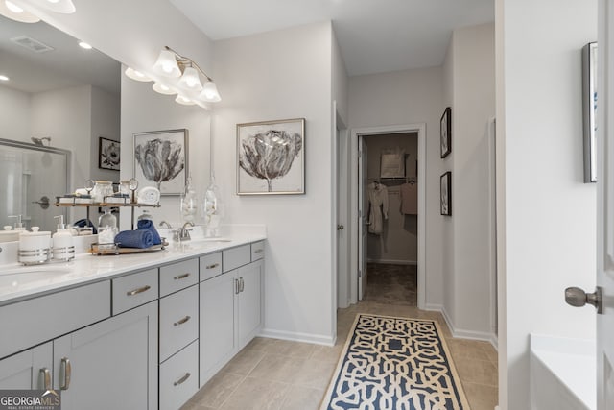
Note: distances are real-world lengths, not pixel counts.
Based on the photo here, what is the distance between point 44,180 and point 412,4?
279 centimetres

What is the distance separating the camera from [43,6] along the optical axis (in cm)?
149

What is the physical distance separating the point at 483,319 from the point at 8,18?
373cm

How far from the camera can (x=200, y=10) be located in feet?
8.03

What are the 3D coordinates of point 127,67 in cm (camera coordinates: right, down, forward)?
(-123, -94, 202)

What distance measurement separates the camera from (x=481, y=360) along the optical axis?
2.24 m

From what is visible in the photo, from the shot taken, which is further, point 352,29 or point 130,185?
point 352,29

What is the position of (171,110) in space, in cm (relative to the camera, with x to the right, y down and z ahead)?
(-113, -78, 246)

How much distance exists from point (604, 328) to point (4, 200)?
217 cm

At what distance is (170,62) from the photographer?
7.25 feet

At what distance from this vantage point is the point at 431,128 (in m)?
3.37

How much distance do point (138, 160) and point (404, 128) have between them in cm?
275

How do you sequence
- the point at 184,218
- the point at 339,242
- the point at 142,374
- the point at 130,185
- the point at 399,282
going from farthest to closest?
the point at 399,282
the point at 339,242
the point at 184,218
the point at 130,185
the point at 142,374

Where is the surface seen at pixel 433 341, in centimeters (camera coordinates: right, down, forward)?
(108, 117, 253)

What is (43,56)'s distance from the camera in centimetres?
154

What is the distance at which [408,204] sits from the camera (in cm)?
563

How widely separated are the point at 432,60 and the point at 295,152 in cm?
200

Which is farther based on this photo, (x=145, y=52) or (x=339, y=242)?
(x=339, y=242)

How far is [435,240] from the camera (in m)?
3.34

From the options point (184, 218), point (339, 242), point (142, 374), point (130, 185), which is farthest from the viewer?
point (339, 242)

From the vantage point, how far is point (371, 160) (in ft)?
19.3

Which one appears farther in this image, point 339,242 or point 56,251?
point 339,242

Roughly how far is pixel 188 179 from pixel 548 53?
2527 millimetres
